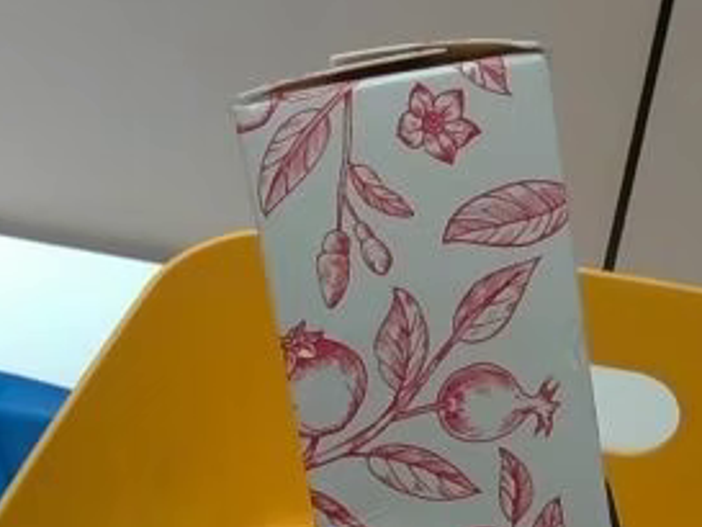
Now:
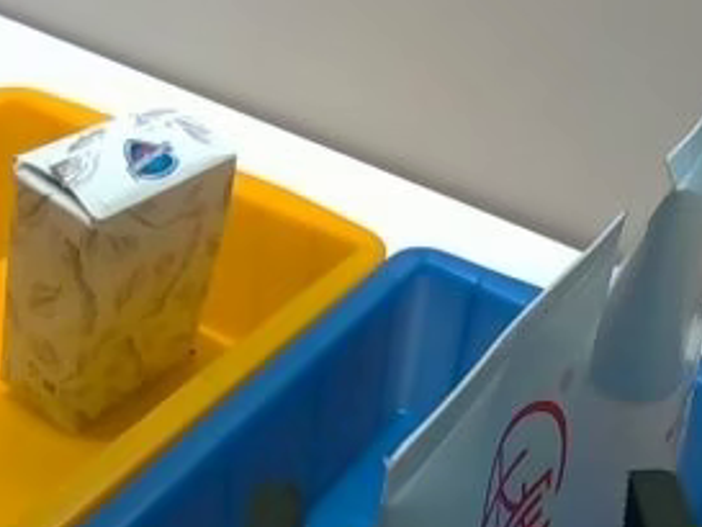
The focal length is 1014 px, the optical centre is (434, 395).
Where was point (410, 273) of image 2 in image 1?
out of view
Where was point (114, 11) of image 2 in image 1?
out of view
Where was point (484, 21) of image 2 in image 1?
out of view
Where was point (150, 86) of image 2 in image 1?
out of view
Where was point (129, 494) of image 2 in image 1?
out of view
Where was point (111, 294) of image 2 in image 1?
out of view
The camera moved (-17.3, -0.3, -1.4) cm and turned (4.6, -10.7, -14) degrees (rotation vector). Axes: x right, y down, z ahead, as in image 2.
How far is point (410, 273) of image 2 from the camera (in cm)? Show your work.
Same point in image 1: out of view, so can't triangulate
Depth by eye ≈ 34.5 cm
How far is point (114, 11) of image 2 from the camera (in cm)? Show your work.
Same point in image 1: out of view, so can't triangulate
Depth by eye ≈ 55.2 cm
